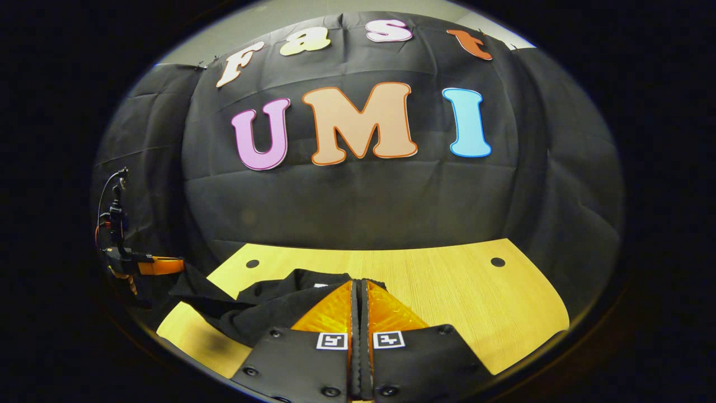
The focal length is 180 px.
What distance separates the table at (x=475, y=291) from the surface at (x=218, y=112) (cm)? 118.7 cm or so.
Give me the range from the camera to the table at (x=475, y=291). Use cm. Maybe 35.3 cm.
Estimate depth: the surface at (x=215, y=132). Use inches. That's 21.8 in.
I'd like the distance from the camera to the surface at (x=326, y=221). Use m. Depth: 0.667 m.
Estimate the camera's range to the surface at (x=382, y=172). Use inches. It's about 22.7 in away.
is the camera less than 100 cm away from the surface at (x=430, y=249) yes
